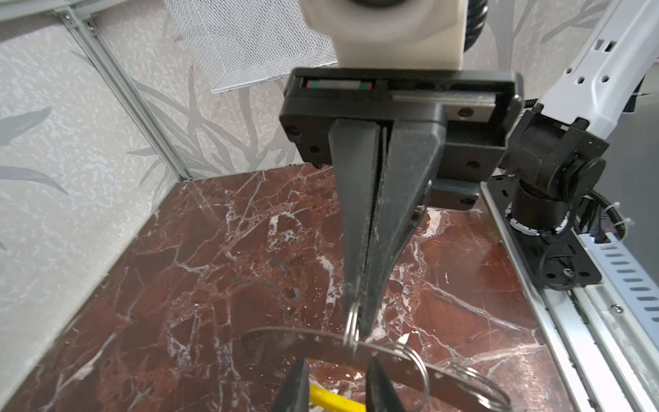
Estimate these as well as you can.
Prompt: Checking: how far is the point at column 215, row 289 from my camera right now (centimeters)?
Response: The depth is 44.4 cm.

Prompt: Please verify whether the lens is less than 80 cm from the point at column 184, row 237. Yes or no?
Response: yes

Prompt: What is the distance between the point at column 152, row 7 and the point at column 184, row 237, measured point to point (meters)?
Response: Estimated: 0.428 m.

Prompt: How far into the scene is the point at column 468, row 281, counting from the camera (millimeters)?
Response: Its depth is about 347 mm.

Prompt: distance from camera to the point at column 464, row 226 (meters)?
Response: Close to 0.411 m.

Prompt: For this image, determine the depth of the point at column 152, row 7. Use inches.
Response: Depth: 22.0 in.

